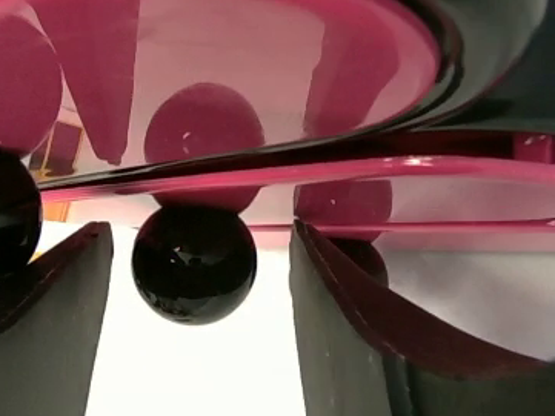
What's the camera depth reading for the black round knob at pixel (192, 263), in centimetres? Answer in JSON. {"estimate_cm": 13.7}
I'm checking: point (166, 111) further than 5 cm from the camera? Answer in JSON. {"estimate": true}
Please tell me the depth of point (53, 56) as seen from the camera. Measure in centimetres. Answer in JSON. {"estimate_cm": 6.0}
